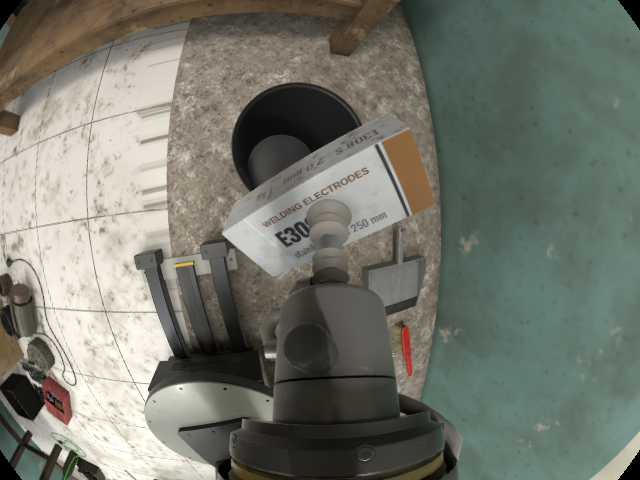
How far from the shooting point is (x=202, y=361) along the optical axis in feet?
1.726

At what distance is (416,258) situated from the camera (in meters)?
0.756

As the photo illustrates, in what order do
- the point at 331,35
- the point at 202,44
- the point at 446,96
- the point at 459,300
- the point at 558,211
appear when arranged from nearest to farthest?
1. the point at 558,211
2. the point at 202,44
3. the point at 331,35
4. the point at 446,96
5. the point at 459,300

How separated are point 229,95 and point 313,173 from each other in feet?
2.041

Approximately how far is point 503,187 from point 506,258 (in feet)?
0.712

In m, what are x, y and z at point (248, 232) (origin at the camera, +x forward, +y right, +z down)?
(0.129, -0.041, -0.004)

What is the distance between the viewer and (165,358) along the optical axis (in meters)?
0.579

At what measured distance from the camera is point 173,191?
20.94 inches

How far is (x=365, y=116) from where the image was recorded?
663 millimetres

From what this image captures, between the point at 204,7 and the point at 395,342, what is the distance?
4.118 feet

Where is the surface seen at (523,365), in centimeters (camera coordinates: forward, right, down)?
(45.6, 65.6, 40.5)

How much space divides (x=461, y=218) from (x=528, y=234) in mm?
273

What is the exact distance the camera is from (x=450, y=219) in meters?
0.769

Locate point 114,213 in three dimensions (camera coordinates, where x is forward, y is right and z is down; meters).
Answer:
(0.478, -0.595, -0.077)

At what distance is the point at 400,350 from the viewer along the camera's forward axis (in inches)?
34.14

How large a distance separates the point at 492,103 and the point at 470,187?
0.297m

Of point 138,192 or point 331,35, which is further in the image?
point 331,35

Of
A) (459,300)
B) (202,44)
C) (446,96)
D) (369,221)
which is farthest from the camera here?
(459,300)

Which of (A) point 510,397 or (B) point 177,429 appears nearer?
(B) point 177,429

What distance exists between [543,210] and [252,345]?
951 millimetres

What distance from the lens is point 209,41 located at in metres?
0.471

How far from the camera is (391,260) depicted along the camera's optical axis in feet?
2.523

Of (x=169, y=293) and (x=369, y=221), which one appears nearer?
(x=369, y=221)
